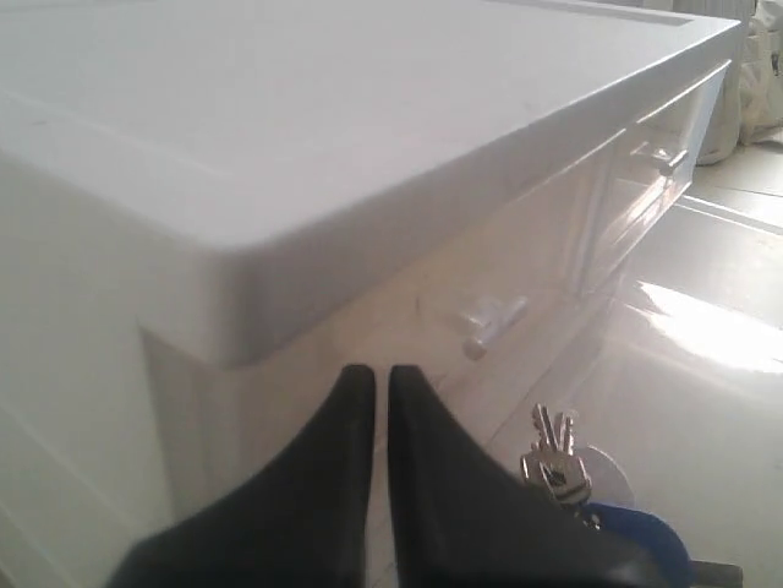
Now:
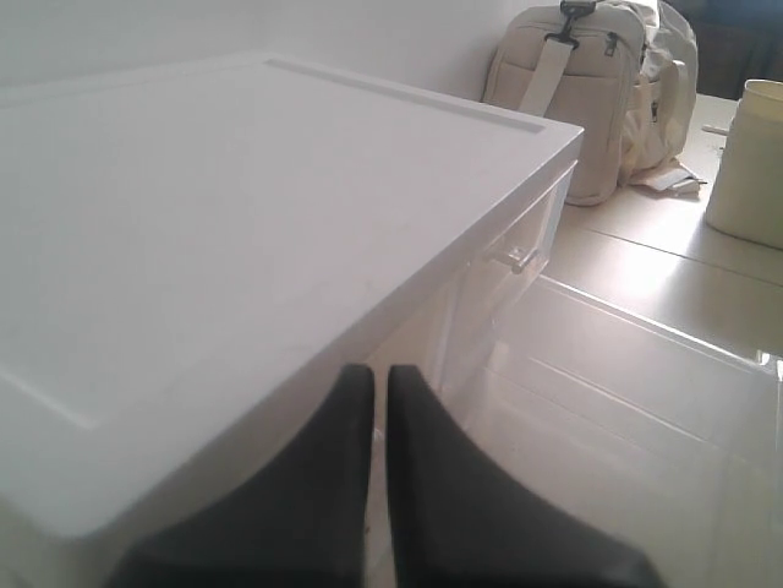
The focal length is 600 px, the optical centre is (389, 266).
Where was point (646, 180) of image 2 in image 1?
[772, 137]
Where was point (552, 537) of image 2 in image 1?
on the gripper
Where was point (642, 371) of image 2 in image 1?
out of view
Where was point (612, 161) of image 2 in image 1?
[731, 114]
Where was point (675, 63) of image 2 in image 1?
out of view
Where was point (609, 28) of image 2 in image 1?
out of view
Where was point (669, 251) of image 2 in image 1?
out of view
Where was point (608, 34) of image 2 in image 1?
out of view
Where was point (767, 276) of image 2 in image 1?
out of view
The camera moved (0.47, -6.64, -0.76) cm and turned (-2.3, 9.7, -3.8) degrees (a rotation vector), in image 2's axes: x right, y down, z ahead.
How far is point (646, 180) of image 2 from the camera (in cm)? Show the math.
Same point in image 1: (772, 137)
Lens distortion: small
With the camera's turn undone = (772, 137) rotated by (2.3, -9.7, 3.8) degrees = (652, 144)
Parallax in y = 144 − 180 = -36 px
Pixels from centre = 144 − 266 = -122 px
Depth = (focal length × move down − pixels from centre × move ahead) ÷ parallax = (600 × (-6.64) − (-122) × (-0.76)) ÷ (-36) = (-3984 − 92.72) ÷ (-36) = -4076.72 ÷ (-36) = 113.2 cm
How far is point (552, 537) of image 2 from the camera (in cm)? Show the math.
Same point in image 1: it moves with the camera, so can't triangulate
Estimated depth ≈ 5.6 cm
